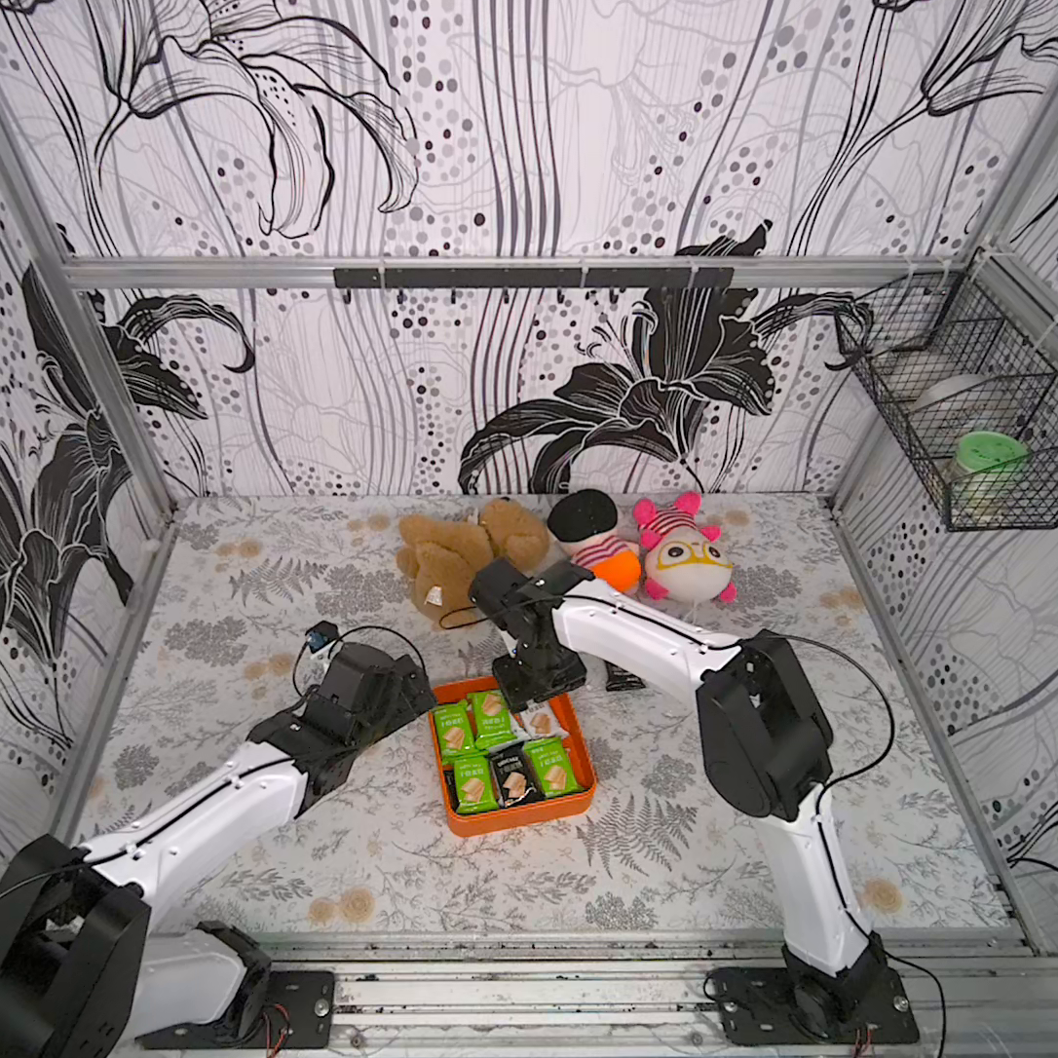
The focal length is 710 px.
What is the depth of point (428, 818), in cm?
88.7
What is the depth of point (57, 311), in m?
0.954
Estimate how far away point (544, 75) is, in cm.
78.3
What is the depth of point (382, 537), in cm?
118.9
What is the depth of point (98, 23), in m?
0.740
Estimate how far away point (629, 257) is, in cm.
94.9
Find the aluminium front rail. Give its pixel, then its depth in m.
(508, 991), 0.768 m
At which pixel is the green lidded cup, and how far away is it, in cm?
(983, 491), 83.3 cm
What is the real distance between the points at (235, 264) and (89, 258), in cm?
18.8
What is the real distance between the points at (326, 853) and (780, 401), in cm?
94.4
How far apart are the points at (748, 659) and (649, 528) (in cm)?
58.0
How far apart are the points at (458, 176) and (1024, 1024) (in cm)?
112.7
